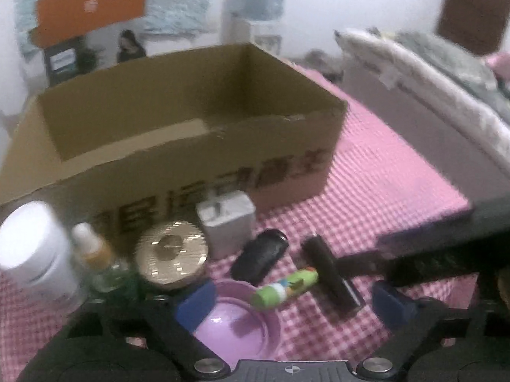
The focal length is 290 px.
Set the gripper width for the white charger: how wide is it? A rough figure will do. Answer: Best guess: 4 centimetres.
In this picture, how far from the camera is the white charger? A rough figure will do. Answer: That's 22 centimetres.
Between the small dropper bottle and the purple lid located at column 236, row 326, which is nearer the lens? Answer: Looks like the small dropper bottle.
